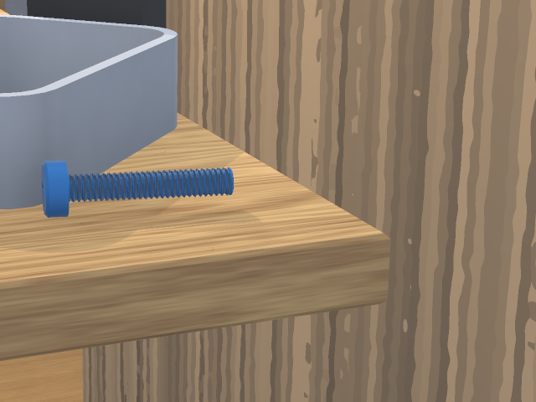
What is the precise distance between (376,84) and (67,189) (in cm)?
40.2

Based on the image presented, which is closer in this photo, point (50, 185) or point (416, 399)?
point (50, 185)

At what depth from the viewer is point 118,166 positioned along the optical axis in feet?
2.15

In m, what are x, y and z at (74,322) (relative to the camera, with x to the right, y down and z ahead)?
(-0.070, 0.044, 0.519)

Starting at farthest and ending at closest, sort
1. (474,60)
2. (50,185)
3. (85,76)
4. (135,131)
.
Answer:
(474,60), (135,131), (85,76), (50,185)

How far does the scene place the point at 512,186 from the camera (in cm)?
80.3

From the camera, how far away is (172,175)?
585 millimetres

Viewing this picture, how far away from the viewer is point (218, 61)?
3.832 feet

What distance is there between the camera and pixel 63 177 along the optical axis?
22.34 inches

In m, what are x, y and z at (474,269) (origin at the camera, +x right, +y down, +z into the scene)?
(0.123, 0.041, 0.848)

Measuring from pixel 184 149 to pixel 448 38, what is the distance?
22.9 cm

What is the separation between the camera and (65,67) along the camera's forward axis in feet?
2.48

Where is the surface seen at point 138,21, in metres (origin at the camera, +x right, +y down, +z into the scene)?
(-0.067, -0.094, 0.743)

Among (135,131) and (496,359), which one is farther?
(496,359)

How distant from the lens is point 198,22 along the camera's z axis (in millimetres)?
1197

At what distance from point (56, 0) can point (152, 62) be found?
10.1cm

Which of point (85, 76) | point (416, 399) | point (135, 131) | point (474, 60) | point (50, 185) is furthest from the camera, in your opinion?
point (416, 399)

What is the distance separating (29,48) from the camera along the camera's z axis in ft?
2.49

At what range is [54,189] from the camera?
0.57m

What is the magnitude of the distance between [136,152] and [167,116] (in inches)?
1.63

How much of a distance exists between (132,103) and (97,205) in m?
0.09

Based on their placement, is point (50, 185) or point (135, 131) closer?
point (50, 185)

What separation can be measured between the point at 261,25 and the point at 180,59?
0.17 m
